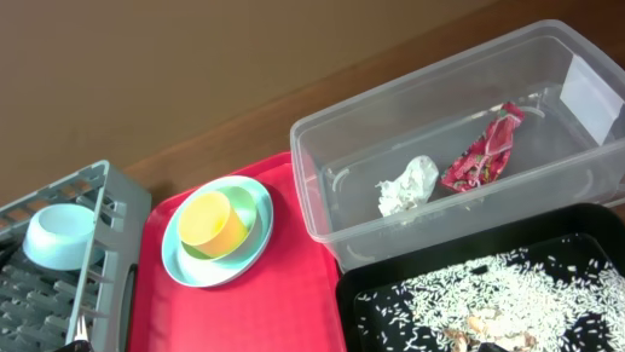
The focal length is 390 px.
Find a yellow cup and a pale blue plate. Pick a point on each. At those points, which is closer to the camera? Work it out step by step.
Yellow cup: at (210, 228), depth ≈ 47.3 cm
Pale blue plate: at (195, 272), depth ≈ 55.6 cm
Depths: 47.3 < 55.6
Answer: yellow cup
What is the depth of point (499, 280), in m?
0.395
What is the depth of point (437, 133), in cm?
52.0
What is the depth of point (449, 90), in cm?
47.7
